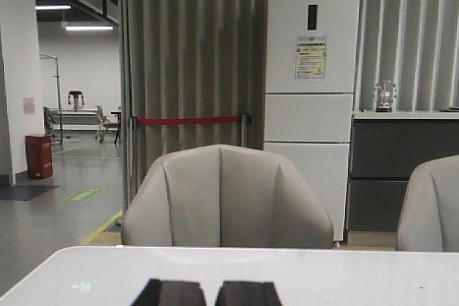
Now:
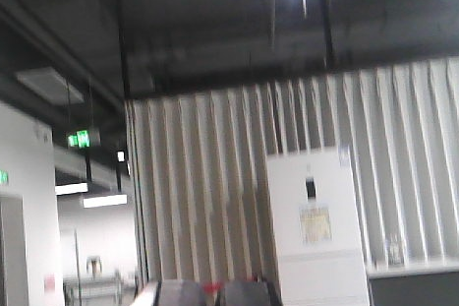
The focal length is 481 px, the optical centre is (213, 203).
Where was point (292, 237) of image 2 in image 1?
[284, 70]
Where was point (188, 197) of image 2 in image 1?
[178, 19]
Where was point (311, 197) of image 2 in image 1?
[311, 25]
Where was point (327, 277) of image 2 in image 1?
[313, 116]
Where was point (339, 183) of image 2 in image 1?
[343, 15]
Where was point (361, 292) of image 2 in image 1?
[343, 136]
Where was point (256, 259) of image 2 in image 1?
[243, 95]
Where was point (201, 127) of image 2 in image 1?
out of view
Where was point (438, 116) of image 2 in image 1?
out of view
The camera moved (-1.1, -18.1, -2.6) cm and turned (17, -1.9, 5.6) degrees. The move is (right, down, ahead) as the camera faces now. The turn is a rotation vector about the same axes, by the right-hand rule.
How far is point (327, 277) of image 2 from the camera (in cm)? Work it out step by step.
Match in image 1: (313, 116)
Lens distortion: small
With the camera's turn undone = (313, 116) rotated by (-17, 1.9, -5.6) degrees = (327, 249)
Parallax in y = 249 - 277 = -28 px
Pixels from centre = 249 - 203 = 46 px
Depth = (focal length * move down - pixels from centre * move ahead) / parallax = (481 * (-18.1) - 46 * (-2.6)) / (-28) = (-8706.1 - (-119.6)) / (-28) = -8586.5 / (-28) = 306.7 cm
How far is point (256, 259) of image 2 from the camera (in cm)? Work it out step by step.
Match in image 1: (243, 95)
Lens distortion: small
With the camera's turn undone = (243, 95) rotated by (-17, 1.9, -5.6) degrees = (255, 236)
Parallax in y = 236 - 259 = -23 px
Pixels from centre = 236 - 203 = 33 px
Depth = (focal length * move down - pixels from centre * move ahead) / parallax = (481 * (-18.1) - 33 * (-2.6)) / (-23) = (-8706.1 - (-85.8)) / (-23) = -8620.3 / (-23) = 374.8 cm
